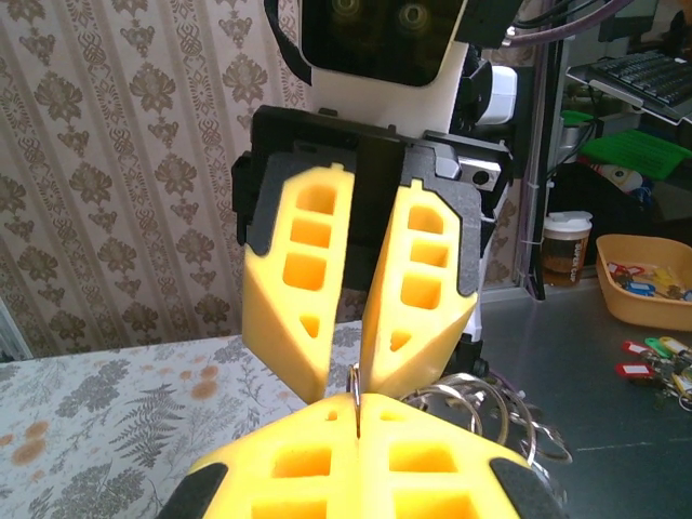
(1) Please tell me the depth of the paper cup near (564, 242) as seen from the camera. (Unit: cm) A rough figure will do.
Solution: Depth: 79 centimeters.
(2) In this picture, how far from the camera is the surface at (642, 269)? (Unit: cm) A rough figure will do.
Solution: Its depth is about 84 centimeters.
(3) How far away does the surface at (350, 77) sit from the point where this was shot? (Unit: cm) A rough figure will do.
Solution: Its depth is about 14 centimeters.
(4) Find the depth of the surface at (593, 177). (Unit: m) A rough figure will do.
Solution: Close to 1.22 meters.
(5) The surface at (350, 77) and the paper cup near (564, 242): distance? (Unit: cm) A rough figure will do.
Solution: roughly 76 centimeters
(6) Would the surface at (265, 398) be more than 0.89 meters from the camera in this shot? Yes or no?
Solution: No.
